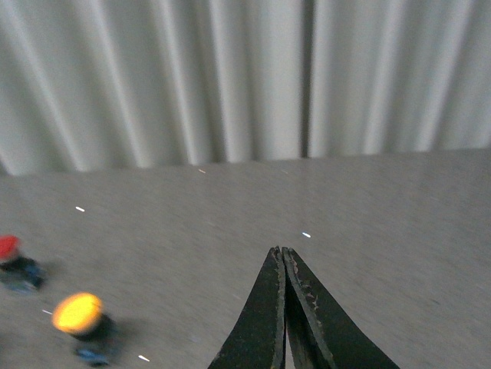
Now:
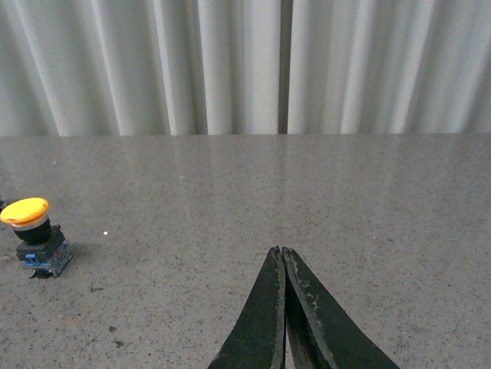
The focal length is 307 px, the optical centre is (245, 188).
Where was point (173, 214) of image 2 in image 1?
[212, 275]
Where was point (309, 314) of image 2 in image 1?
on the gripper
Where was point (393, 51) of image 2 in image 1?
[420, 68]
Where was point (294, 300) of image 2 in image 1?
on the gripper
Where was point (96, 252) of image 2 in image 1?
[144, 330]
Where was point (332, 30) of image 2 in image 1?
[355, 50]
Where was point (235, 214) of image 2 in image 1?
hidden
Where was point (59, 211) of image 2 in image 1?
[97, 275]
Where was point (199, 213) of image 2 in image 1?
[237, 272]
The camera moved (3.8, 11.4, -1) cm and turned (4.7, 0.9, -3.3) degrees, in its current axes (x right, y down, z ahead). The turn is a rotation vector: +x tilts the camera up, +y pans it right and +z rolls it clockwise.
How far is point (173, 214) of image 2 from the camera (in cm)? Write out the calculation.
In image 1: (212, 275)
Lens distortion: small
With the camera's turn undone = (212, 275) rotated by (-4.7, -0.9, 3.3) degrees = (200, 301)
Shift in y = 301 - 214 = 87 px
Pixels from centre = 301 - 188 = 113 px
Depth = (focal length * move down - pixels from centre * move ahead) / shift = (307 * 11.4 - 113 * (-1)) / 87 = (3499.8 - (-113)) / 87 = 3612.8 / 87 = 41.5 cm
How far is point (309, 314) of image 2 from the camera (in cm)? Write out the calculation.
In image 1: it moves with the camera, so can't triangulate
Depth by eye ≈ 6.8 cm
